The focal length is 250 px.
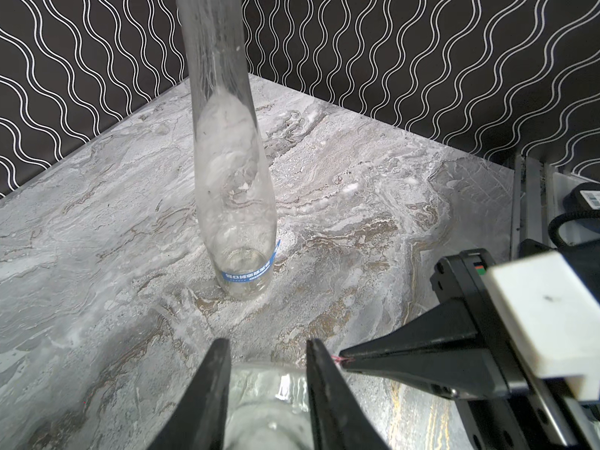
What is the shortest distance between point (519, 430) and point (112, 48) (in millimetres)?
705

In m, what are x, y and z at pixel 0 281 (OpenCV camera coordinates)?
(-0.396, 0.070, 0.292)

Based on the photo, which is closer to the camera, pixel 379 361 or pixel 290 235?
pixel 379 361

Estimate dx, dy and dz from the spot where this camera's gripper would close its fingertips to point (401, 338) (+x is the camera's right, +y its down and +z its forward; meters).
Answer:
(0.071, 0.018, 0.067)

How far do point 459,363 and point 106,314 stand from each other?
0.357m

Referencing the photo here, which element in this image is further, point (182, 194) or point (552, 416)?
point (182, 194)

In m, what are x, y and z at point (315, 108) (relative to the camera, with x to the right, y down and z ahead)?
(0.032, -0.245, 0.561)

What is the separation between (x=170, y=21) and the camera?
52.2 cm

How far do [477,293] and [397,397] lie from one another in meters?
0.188

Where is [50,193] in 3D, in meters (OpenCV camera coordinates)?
(-0.412, -0.048, 0.369)

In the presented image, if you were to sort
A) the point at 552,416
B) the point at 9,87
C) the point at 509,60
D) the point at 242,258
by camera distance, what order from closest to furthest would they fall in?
1. the point at 552,416
2. the point at 242,258
3. the point at 9,87
4. the point at 509,60

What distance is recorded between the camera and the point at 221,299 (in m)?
0.322

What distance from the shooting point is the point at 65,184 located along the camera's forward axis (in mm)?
381

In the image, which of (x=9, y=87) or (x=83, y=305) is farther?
(x=9, y=87)

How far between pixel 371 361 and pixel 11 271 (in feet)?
1.491

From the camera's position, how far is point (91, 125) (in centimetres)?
45.9

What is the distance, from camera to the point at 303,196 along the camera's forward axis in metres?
0.427

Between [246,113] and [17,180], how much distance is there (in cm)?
52.6

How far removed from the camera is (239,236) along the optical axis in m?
0.210

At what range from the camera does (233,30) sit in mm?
110

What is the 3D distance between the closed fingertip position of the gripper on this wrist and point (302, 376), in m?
0.229

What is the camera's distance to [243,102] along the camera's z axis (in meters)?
0.139

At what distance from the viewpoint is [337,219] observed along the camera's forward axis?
0.409 m

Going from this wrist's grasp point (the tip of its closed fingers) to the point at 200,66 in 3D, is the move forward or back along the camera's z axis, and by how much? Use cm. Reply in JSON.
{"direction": "forward", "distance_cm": 2.1}

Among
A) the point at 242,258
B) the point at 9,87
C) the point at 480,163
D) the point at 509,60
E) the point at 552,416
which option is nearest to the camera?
the point at 552,416

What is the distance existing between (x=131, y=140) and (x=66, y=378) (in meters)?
0.379

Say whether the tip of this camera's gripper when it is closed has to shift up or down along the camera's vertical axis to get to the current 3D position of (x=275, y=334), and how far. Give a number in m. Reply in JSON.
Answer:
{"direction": "down", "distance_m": 0.077}
